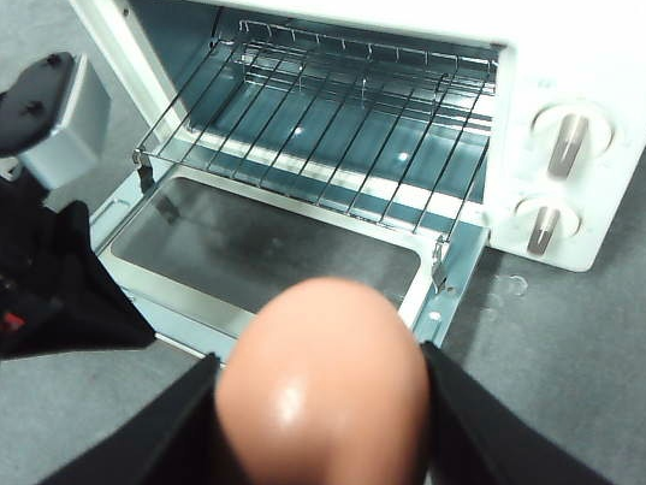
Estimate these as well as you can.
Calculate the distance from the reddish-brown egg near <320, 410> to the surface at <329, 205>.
14.4 inches

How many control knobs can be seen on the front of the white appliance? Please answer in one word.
Two

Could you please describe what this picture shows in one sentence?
A gripper holds a smooth, rounded reddish-brown object in front of a white toaster oven with its door open, while part of a black and grey mechanical device is visible on the left.

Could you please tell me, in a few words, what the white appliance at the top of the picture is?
A toaster oven

